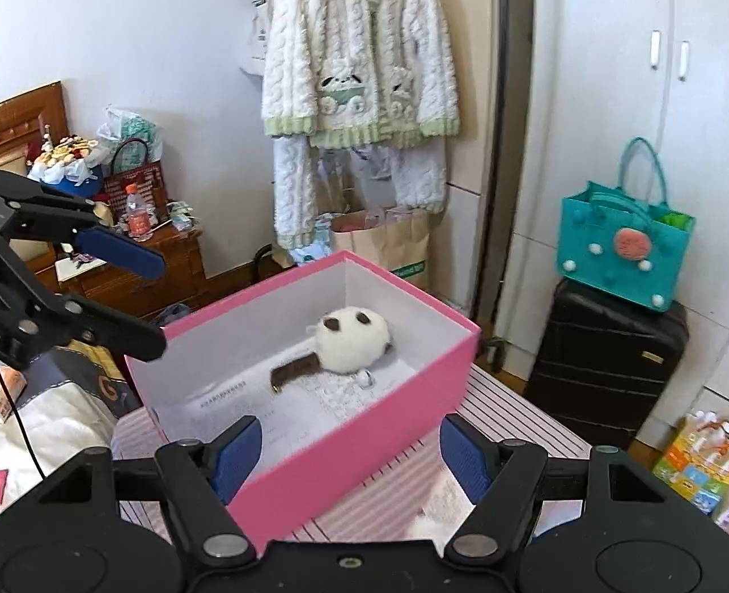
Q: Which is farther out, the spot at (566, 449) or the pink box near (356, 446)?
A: the spot at (566, 449)
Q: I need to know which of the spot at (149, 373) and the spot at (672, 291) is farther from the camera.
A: the spot at (672, 291)
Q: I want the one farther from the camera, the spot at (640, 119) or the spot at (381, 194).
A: the spot at (381, 194)
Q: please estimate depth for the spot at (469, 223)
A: around 138.8 centimetres
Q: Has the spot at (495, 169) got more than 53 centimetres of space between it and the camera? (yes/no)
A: yes
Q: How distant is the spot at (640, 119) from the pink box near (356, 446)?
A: around 96.6 centimetres
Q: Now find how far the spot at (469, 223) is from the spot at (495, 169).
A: around 50.5 centimetres
